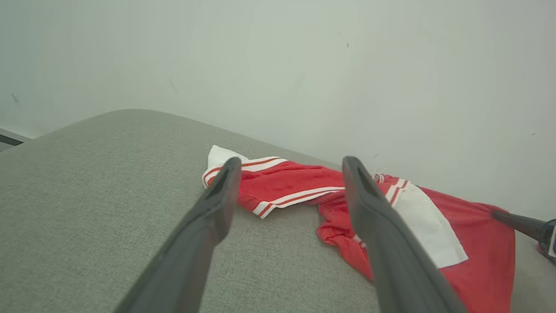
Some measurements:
Q1. How much farther away does the surface at x=464, y=183 sit than the surface at x=140, y=220? Use m. Roughly is fine.
A1. About 0.44m

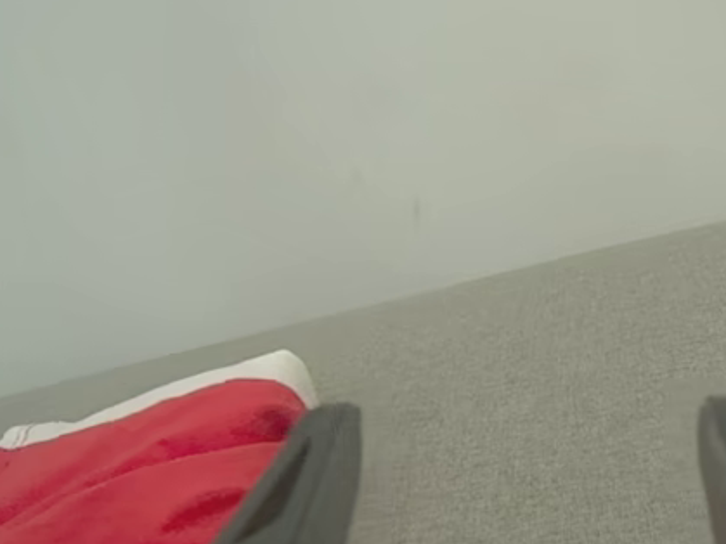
Q2. How much farther away does the surface at x=447, y=12 sit than the surface at x=440, y=485? Use m. Roughly is fine.
A2. About 0.29m

